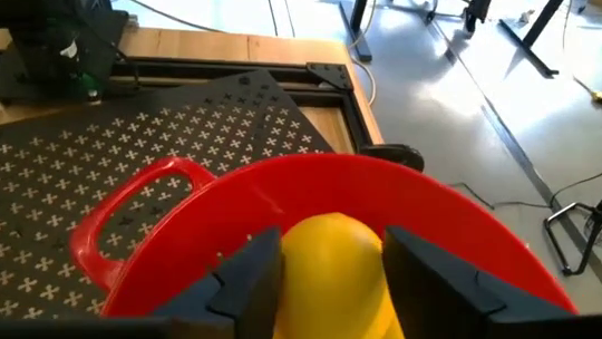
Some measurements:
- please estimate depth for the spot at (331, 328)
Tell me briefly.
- Close to 0.3 feet.
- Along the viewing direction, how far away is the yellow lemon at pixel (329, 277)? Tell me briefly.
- The camera is 0.3 feet from the yellow lemon at pixel (329, 277).
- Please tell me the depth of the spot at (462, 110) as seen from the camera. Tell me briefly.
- About 6.7 feet.
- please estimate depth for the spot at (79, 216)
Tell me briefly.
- About 0.6 feet.
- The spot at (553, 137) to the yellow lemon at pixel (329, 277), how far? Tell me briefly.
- approx 7.8 feet
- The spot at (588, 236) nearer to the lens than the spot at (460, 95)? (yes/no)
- Yes
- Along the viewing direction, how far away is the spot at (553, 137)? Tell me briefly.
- The camera is 6.6 feet from the spot at (553, 137).
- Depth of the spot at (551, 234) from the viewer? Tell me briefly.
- Close to 5.0 feet.
